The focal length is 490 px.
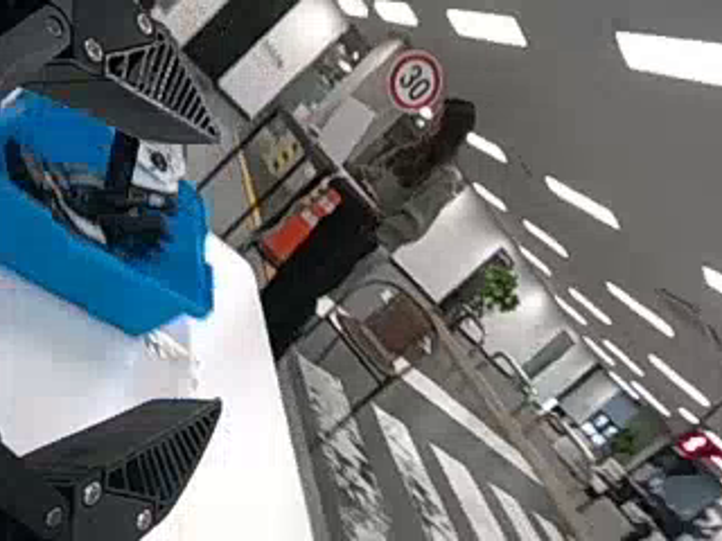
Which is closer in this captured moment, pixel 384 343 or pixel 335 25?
pixel 384 343

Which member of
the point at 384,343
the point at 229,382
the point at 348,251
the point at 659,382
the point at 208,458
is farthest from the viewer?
the point at 659,382

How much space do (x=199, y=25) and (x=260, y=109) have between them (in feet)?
3.963

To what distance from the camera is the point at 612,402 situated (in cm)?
544.1

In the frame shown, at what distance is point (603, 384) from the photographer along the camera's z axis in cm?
550.6

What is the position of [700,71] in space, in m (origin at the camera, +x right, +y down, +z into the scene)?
(1.734, -1.022, 2.368)

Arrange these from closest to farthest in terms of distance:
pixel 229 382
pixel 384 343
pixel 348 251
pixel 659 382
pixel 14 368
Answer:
pixel 14 368
pixel 229 382
pixel 348 251
pixel 384 343
pixel 659 382

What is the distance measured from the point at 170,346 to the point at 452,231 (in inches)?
222.77

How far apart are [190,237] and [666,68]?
2.904 m

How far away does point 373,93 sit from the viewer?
5.254 m

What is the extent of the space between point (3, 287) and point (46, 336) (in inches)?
2.10

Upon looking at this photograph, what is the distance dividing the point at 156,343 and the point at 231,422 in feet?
0.368

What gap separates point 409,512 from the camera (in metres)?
2.462

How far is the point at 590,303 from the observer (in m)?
5.678

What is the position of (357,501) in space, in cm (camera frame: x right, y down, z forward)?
(-1.2, 103.1, 218.3)

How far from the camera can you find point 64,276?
0.437 metres

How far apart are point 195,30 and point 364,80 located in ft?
7.441

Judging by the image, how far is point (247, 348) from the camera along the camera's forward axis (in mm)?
675

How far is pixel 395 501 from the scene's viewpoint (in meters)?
2.449

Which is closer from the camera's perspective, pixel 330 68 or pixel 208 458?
pixel 208 458

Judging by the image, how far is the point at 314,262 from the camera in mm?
2072

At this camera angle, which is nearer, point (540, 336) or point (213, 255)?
point (213, 255)

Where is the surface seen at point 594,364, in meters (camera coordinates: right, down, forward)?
(2.729, 1.096, 5.543)
